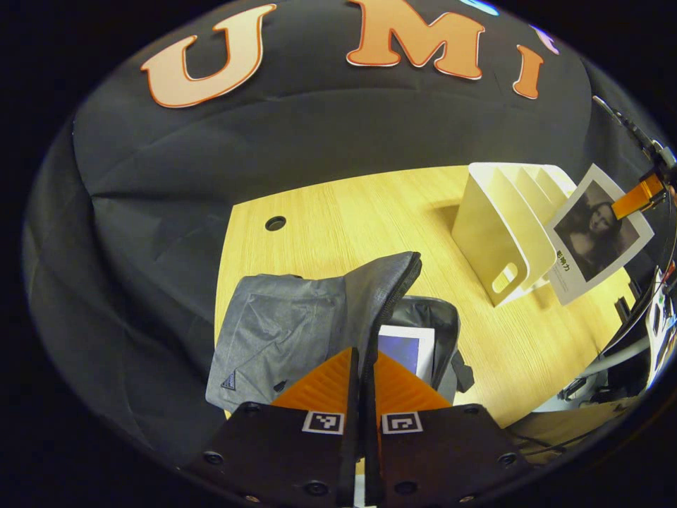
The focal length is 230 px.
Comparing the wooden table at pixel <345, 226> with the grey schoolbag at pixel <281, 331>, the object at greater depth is the wooden table.
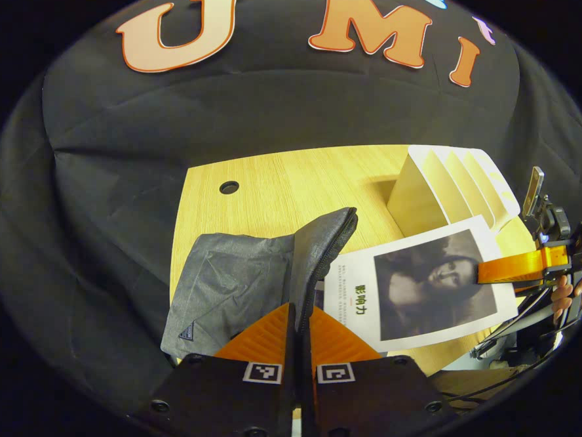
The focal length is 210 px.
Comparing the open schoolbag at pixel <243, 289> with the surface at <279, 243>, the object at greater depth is the surface at <279, 243>.
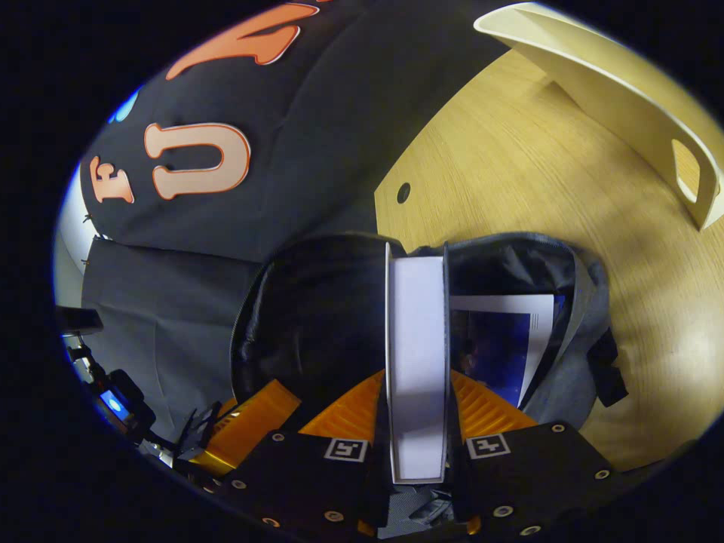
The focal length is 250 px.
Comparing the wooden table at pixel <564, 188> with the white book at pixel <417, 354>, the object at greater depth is the wooden table.
